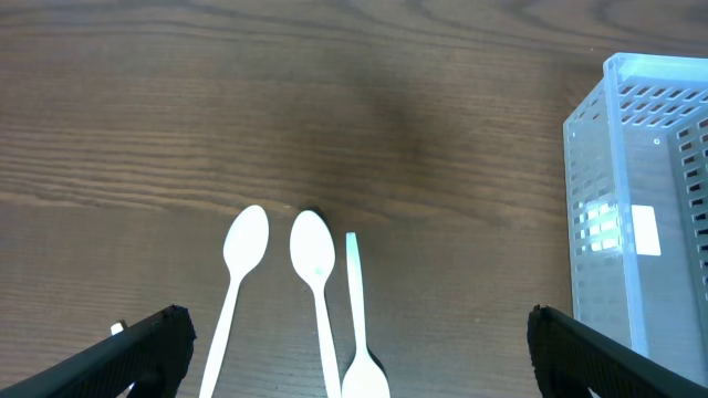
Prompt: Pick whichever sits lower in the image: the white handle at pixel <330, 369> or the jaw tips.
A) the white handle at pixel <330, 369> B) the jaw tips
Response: A)

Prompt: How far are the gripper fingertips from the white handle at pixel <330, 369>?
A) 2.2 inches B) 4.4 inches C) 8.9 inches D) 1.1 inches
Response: C)

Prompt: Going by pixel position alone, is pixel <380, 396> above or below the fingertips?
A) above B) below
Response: B)

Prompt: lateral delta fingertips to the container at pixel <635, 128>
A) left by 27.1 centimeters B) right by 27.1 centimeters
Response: B)

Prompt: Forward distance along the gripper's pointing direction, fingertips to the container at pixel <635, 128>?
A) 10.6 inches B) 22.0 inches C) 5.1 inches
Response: A)

